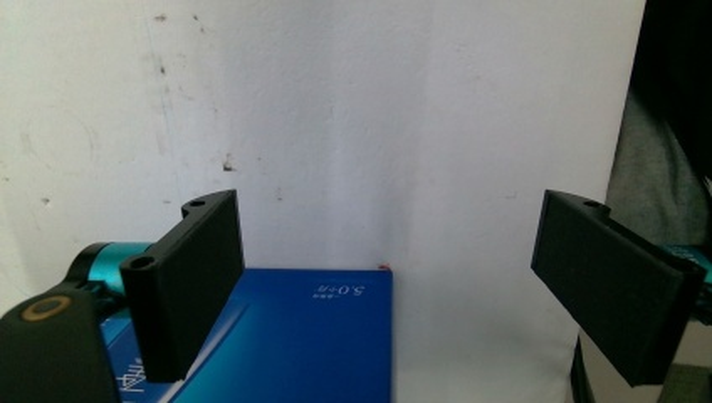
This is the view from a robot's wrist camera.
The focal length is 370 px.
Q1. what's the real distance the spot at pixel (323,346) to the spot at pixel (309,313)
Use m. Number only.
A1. 0.032

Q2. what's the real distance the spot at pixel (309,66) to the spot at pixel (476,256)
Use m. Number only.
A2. 0.175

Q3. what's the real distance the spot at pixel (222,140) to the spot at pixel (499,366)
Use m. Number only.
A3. 0.277

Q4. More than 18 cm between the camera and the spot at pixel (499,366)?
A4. yes

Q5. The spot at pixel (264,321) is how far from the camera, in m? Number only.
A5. 0.220

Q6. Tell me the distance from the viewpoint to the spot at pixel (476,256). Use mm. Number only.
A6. 265

